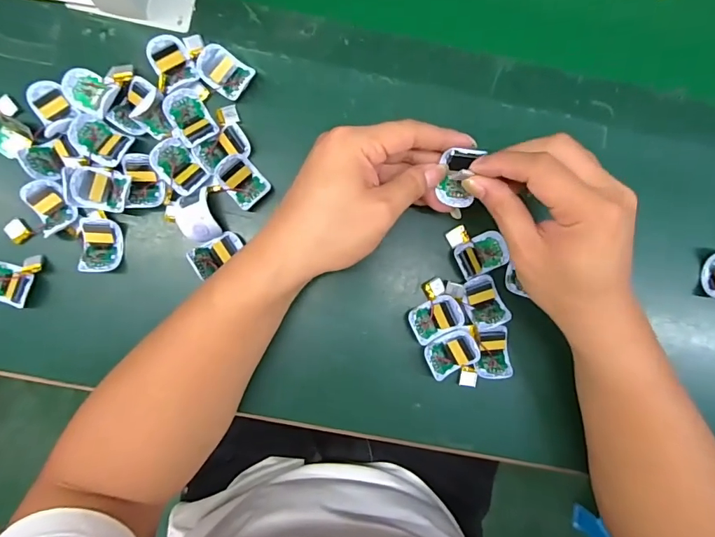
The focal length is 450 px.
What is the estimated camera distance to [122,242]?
36.3 centimetres

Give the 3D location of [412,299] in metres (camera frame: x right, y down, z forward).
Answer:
(0.051, 0.029, 0.414)

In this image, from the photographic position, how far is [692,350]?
1.287ft

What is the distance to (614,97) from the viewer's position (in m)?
0.383

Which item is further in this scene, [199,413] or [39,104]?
[39,104]

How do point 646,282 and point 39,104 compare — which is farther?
point 646,282

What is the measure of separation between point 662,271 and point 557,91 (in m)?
0.182

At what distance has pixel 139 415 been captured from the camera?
0.296 m

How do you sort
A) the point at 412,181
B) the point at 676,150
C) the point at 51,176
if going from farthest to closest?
the point at 676,150, the point at 51,176, the point at 412,181

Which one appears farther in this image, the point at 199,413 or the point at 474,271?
the point at 474,271

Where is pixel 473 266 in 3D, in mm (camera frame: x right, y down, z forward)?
(95, -1, 368)

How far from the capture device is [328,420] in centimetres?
40.1

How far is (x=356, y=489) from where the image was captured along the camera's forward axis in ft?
1.367

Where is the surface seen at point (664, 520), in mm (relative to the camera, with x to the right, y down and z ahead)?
(220, 180, 320)

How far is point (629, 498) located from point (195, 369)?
331 millimetres

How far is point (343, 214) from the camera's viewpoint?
0.888 feet

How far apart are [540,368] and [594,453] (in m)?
0.074

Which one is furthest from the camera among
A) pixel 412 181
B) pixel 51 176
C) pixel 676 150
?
pixel 676 150

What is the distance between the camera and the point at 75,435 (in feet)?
1.002

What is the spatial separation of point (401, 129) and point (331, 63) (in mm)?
126

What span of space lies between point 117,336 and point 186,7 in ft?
0.951

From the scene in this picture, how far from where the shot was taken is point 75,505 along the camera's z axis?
0.961ft

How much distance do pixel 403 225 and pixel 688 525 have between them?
0.303 meters
